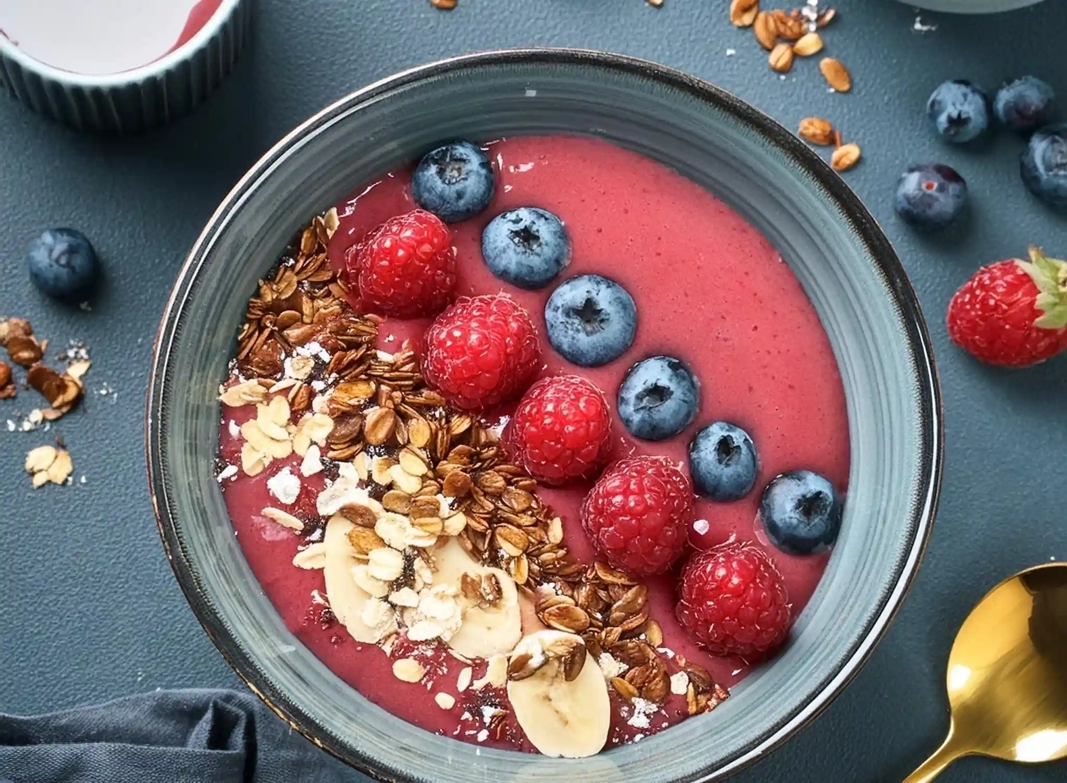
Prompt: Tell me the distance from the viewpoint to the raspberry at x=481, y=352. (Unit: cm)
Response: 34.5 cm

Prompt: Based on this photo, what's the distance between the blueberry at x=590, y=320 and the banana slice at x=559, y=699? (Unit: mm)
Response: 79 mm

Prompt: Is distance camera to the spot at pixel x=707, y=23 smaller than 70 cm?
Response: yep

